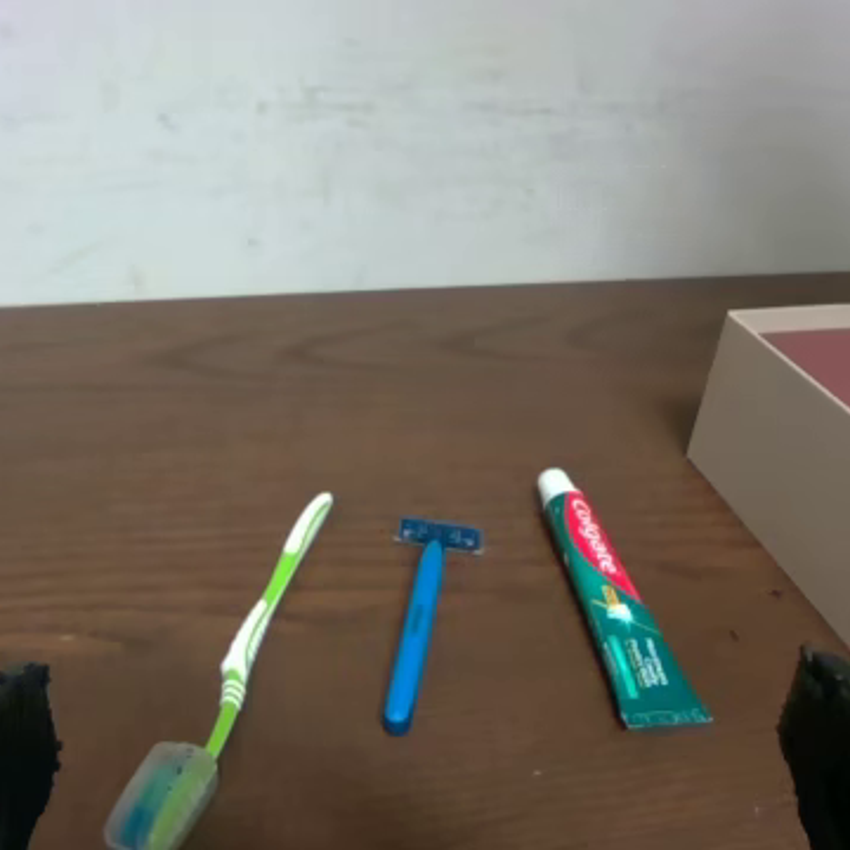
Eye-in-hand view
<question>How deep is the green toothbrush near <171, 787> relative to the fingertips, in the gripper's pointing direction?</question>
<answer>10 centimeters</answer>
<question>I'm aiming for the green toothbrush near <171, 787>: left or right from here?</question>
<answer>left</answer>
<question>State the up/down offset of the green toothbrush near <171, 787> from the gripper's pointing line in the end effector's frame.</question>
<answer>down: 14 centimeters</answer>
